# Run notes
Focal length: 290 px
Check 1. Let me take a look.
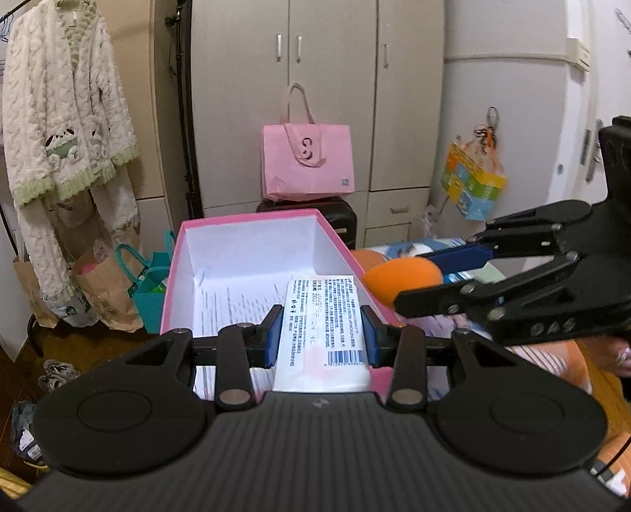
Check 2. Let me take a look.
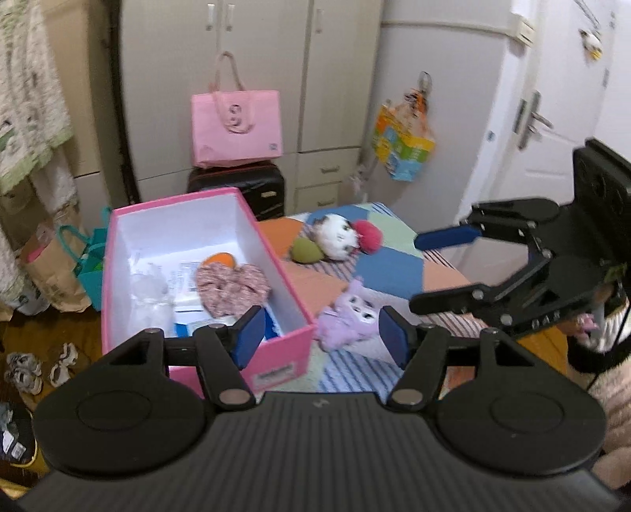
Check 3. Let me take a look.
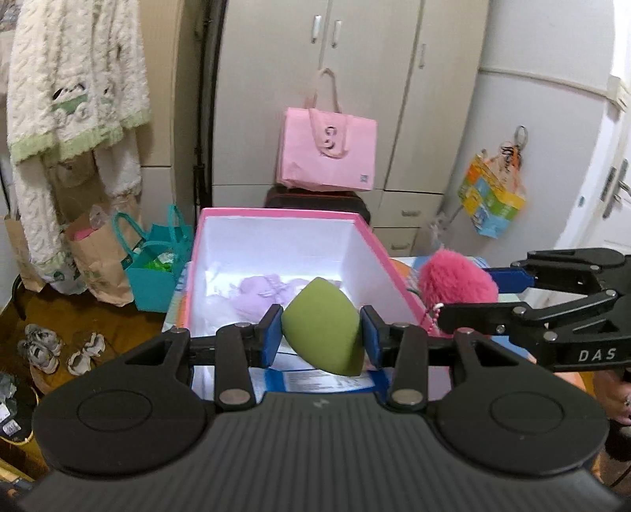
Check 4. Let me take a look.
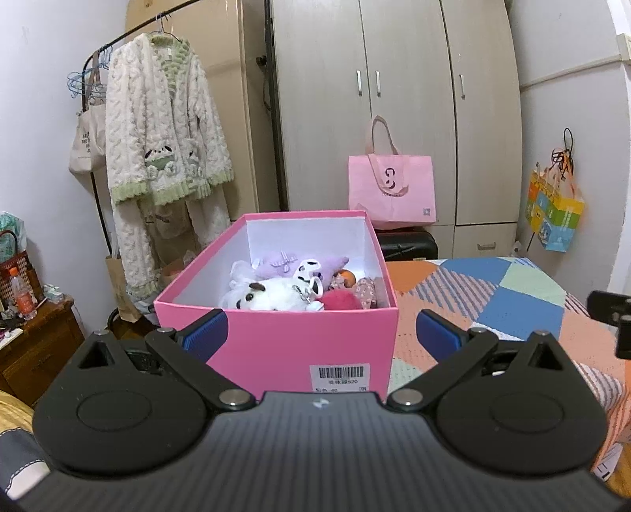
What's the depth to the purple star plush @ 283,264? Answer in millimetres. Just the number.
392
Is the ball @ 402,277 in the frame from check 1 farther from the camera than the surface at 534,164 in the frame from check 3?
nope
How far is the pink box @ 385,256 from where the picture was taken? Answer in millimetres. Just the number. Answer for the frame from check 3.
325
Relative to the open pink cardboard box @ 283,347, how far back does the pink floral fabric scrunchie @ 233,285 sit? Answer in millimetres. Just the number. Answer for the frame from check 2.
107
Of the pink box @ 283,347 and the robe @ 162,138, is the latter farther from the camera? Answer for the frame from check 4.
yep
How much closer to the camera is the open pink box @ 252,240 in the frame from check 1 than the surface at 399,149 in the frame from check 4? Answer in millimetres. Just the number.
655
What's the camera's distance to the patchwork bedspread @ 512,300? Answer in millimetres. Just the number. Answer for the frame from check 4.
375
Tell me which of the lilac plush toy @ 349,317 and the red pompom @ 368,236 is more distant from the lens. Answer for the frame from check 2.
red pompom
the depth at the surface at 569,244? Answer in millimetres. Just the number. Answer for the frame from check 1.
121
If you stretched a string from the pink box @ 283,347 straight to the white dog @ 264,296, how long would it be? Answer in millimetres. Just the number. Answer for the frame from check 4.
75
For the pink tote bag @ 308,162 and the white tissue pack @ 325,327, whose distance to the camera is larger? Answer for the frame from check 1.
pink tote bag
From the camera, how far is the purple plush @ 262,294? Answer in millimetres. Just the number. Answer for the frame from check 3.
295
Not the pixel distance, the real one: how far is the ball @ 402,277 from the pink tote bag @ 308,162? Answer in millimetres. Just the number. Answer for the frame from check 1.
888
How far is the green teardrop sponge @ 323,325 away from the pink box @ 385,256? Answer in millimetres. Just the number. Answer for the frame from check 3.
202
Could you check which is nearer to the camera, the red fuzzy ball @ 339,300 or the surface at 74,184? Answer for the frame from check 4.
red fuzzy ball @ 339,300
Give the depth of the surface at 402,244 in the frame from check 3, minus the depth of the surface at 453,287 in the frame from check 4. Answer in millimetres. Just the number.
1016
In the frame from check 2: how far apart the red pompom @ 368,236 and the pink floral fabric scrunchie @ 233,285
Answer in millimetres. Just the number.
263
